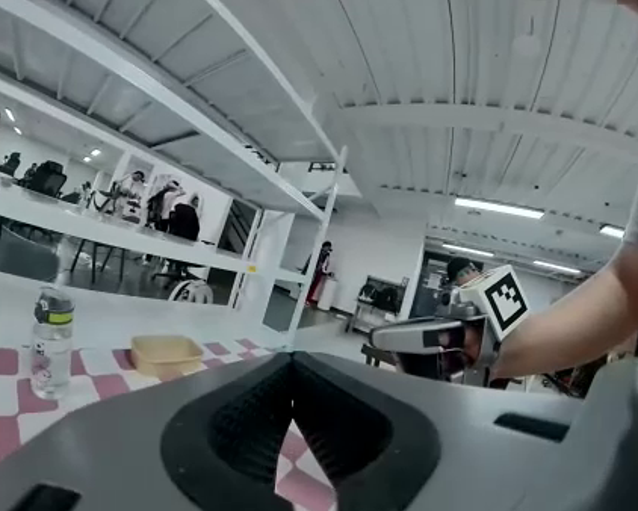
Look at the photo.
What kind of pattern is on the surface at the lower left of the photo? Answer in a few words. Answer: A checkered pattern
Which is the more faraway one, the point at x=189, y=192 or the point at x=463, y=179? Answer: The point at x=189, y=192
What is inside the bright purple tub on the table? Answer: The tub on the table is tan or yellowish, not bright purple, and its contents can't be seen clearly.
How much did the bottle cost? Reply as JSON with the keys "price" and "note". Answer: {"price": null, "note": "The price can't be told from the photo."}
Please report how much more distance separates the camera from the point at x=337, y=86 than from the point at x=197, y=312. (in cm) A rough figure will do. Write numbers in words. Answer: Seventy-three centimetres
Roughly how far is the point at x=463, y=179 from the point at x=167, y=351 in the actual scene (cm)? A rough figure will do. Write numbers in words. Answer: Three hundred seventy-nine centimetres
